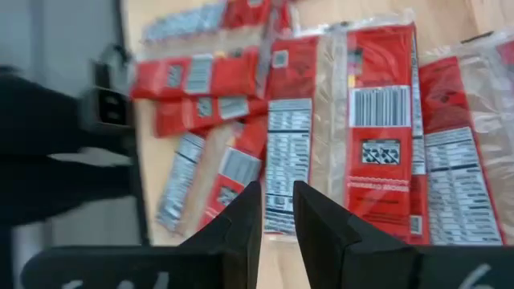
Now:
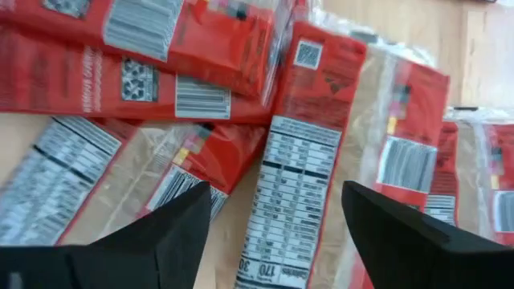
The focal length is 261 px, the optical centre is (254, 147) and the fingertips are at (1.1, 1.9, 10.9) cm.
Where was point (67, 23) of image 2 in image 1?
[174, 90]
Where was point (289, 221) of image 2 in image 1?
[287, 165]
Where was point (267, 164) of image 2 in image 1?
[270, 132]
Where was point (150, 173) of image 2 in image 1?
[218, 154]
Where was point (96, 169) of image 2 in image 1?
[197, 156]
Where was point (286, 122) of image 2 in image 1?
[275, 103]
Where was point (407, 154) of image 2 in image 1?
[373, 98]
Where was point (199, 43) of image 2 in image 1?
[221, 78]
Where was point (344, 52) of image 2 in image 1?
[302, 47]
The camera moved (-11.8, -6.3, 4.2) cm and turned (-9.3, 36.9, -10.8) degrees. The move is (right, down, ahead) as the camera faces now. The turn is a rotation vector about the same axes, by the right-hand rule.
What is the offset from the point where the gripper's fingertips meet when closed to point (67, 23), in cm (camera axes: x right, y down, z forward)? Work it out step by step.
Same point in image 1: (174, 90)
Lens distortion: small
Corrected for the turn = (174, 90) rotated by (9.3, -36.9, 10.8) degrees = (-92, -58)
Shift in x = -92 - 67 = -159 px
Pixels from centre = -92 - 254 = -346 px
Depth = (focal length × move right - pixels from centre × move ahead) / shift = (261 × (-11.8) - (-346) × 4.2) / (-159) = (-3079.8 - (-1453.2)) / (-159) = -1626.6 / (-159) = 10.2 cm
Right of the camera = (x - centre x) × depth / focal length = (67 - 254) × 10.2 / 261 = -7.3 cm
Down from the camera = (y - centre y) × depth / focal length = (23 - 147) × 10.2 / 261 = -4.8 cm
Offset = (right, down, depth) - fingertips = (-7.3, -4.8, 10.2) - (1.1, 1.9, 10.9) = (-8.4, -6.7, -0.7) cm
Is that point where the fingertips would close? no
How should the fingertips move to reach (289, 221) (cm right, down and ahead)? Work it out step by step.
Same point in image 1: (287, 165)
Lens distortion: small
Corrected for the turn = (287, 165) rotated by (9.3, -36.9, 10.8) degrees = (106, 109)
Shift in x = 106 - 289 = -183 px
Pixels from centre = 106 - 254 = -148 px
Depth = (focal length × move right - pixels from centre × move ahead) / shift = (261 × (-11.8) - (-148) × 4.2) / (-183) = (-3079.8 - (-621.6)) / (-183) = -2458.2 / (-183) = 13.4 cm
Right of the camera = (x - centre x) × depth / focal length = (289 - 254) × 13.4 / 261 = 1.8 cm
Down from the camera = (y - centre y) × depth / focal length = (221 - 147) × 13.4 / 261 = 3.8 cm
Offset = (right, down, depth) - fingertips = (1.8, 3.8, 13.4) - (1.1, 1.9, 10.9) = (0.7, 1.9, 2.5) cm
Is that point where the fingertips would close? no
